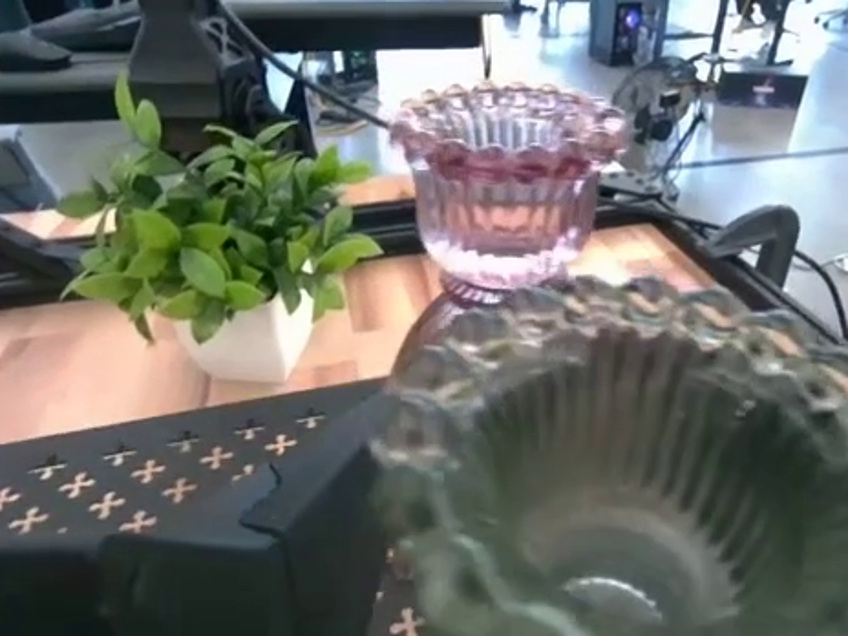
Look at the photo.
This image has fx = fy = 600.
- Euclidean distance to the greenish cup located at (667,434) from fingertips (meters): 0.04
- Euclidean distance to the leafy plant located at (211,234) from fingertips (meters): 0.24
